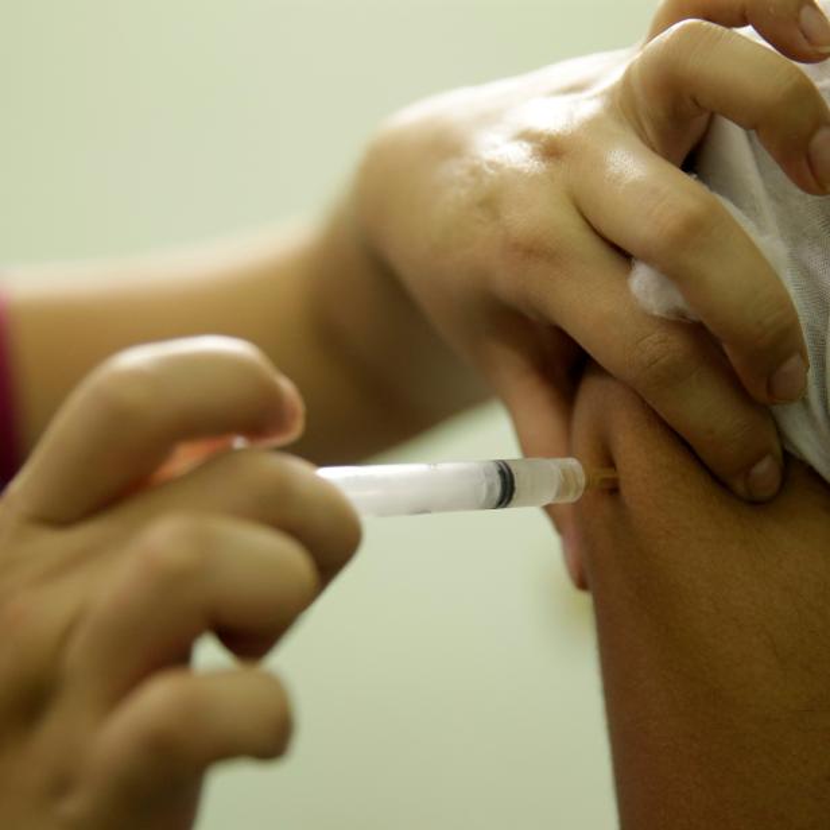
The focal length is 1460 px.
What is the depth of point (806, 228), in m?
0.30
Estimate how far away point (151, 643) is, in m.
0.23
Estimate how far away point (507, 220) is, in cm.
33.2
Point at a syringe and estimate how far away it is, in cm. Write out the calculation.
Pixel: (465, 485)
Edge pixels: (320, 474), (616, 480)
Apparent span = √((616 − 320)² + (480 − 474)²) = 296 px
Real span ≈ 6.3 cm
Depth = focal length × real span ÷ apparent span = 1460 × 6.3 ÷ 296 = 31.1 cm
